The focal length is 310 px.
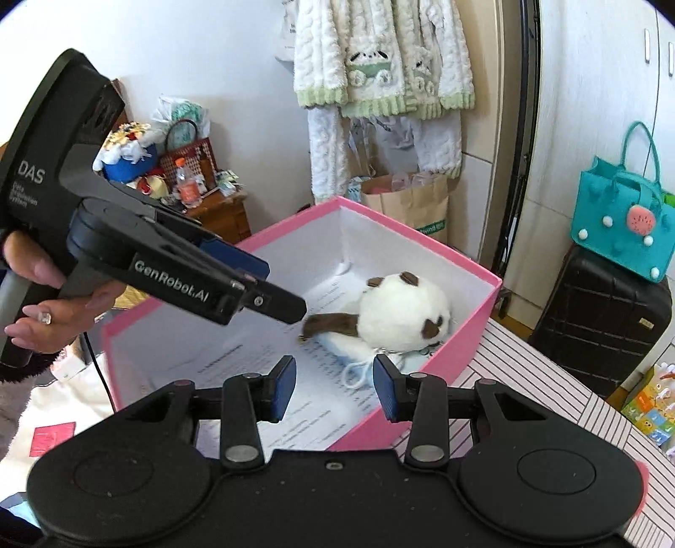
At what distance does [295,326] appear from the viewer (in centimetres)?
35.8

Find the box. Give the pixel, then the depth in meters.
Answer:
(485,312), 0.231 meters

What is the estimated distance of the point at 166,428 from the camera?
61 mm

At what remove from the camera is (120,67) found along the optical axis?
748 millimetres

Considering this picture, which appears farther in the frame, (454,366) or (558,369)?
(558,369)

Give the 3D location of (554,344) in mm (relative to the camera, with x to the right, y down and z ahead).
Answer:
(649, 152, 752)

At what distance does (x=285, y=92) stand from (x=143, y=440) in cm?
149.8

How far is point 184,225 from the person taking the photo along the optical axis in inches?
7.82

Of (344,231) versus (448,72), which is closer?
(344,231)

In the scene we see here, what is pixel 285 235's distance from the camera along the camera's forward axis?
32.4 centimetres

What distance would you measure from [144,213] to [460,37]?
3.360 ft

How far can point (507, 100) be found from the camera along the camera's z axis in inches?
31.79

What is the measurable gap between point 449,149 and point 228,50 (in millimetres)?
980

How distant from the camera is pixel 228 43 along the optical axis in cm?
93.1

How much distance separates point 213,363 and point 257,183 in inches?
49.37

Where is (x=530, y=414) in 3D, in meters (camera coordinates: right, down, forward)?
(0.052, 0.032, 0.067)

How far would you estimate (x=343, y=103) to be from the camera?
0.71 metres

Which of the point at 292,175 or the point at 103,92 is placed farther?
the point at 292,175
